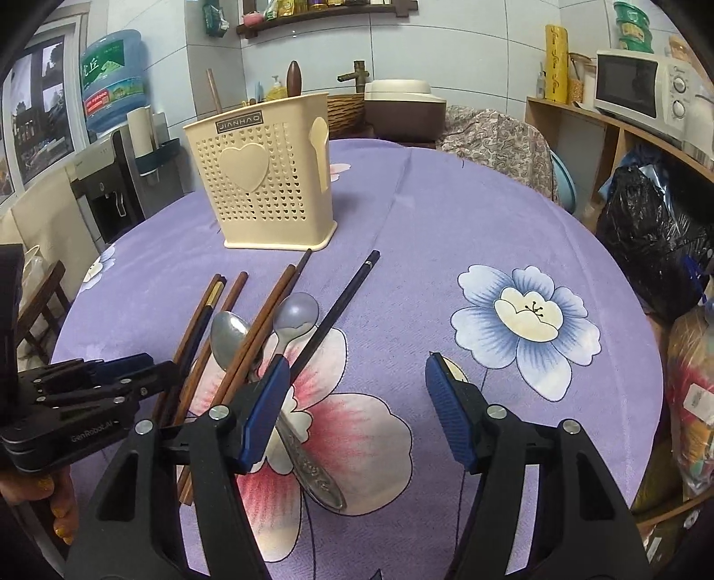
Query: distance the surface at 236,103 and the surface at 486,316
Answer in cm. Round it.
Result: 127cm
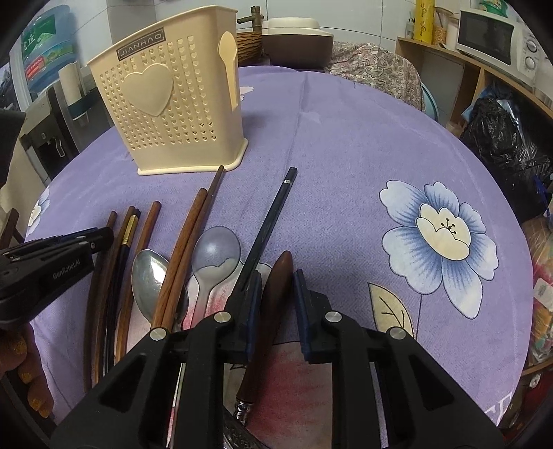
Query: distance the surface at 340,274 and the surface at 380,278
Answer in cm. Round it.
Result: 3cm
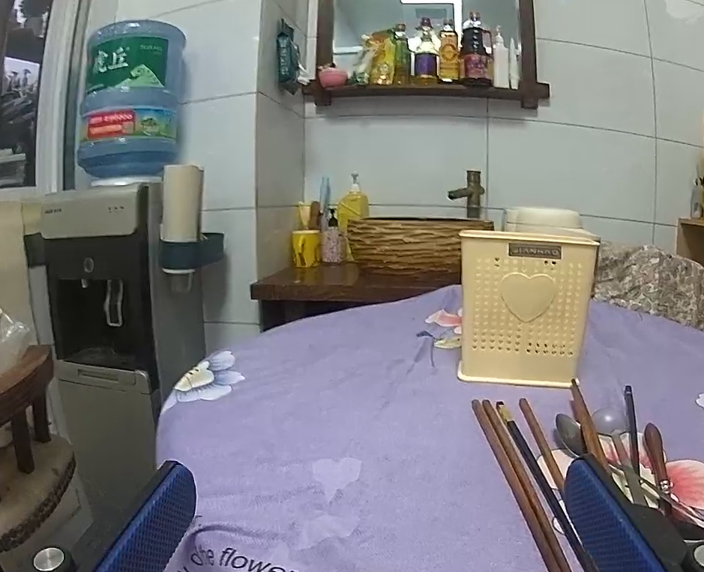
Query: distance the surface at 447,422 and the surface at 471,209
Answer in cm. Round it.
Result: 106cm
